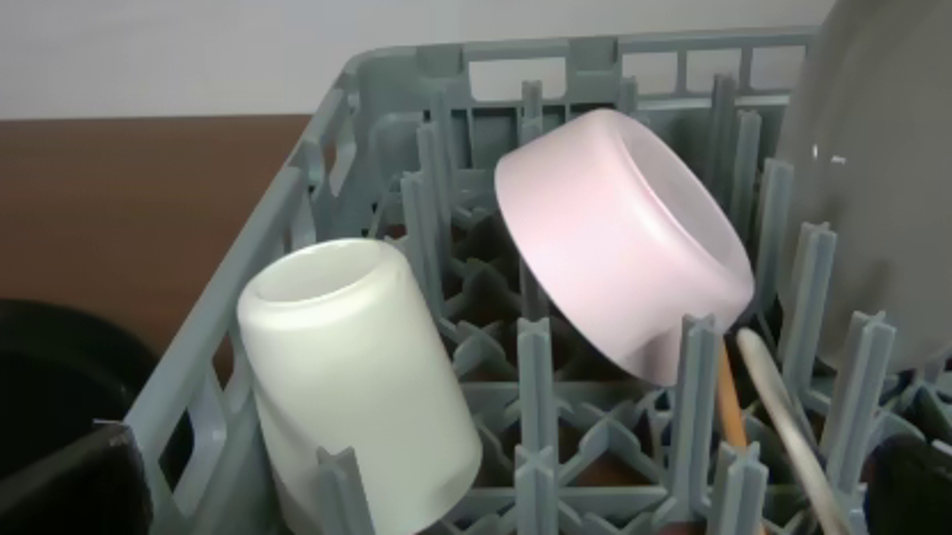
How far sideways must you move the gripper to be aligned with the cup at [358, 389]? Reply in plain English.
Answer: The lateral move that lines the hand up with the cup at [358, 389] is 4.3 cm to the left.
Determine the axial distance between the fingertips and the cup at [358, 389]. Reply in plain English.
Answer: Depth-wise, along the approach, the cup at [358, 389] lies in front of the fingers by 10.9 cm.
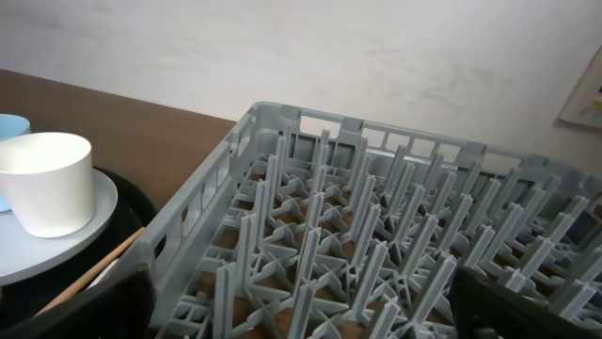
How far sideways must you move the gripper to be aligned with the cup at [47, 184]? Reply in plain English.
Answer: The lateral move that lines the hand up with the cup at [47, 184] is 21.1 cm to the left.
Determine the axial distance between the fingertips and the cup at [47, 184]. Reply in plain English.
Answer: Depth-wise, along the approach, the cup at [47, 184] lies in front of the fingers by 15.2 cm.
